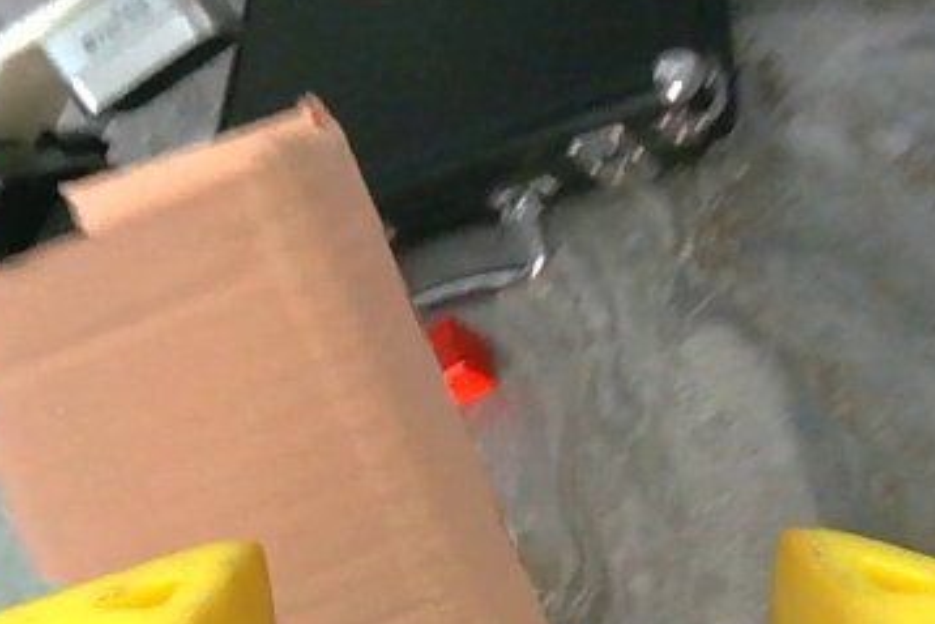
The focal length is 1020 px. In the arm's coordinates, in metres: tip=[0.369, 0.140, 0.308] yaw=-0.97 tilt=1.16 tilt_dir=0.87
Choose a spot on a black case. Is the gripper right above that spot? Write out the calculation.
Black case: pixel (481, 14)
Going straight down, the gripper lands: below the picture
Offset right in the picture: about -0.140 m
Offset up in the picture: about 0.342 m
Picture right, in the arm's axes = (cos(yaw), sin(yaw)) = (cos(-0.97), sin(-0.97)) = (0.565, -0.825)
Picture up, in the arm's axes = (-sin(yaw), cos(yaw)) = (0.825, 0.565)
Move = offset right * picture right + offset up * picture up = -0.140 * (0.565, -0.825) + 0.342 * (0.825, 0.565) = (0.203, 0.309) m
Goal = tip + move = (0.369, 0.140) + (0.203, 0.309) = (0.572, 0.449) m
Length of the move = sqrt(0.203^2 + 0.309^2) = 0.370 m
Lined up (within 0.02 m)? 0.370 >= 0.02, so no
